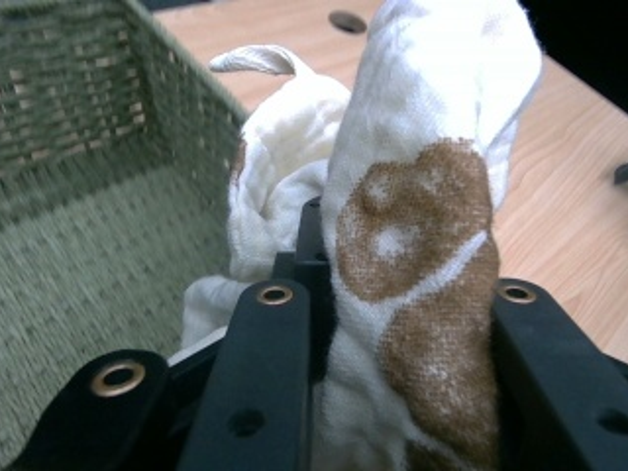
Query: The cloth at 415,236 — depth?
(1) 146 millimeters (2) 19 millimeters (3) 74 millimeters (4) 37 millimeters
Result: 3
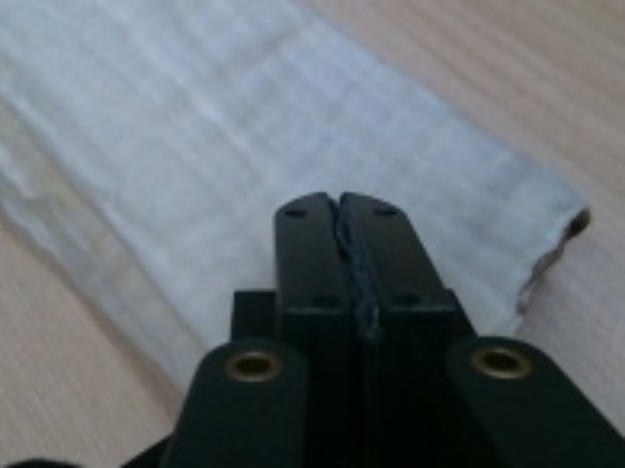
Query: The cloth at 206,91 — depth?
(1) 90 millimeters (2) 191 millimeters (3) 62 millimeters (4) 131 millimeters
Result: 4
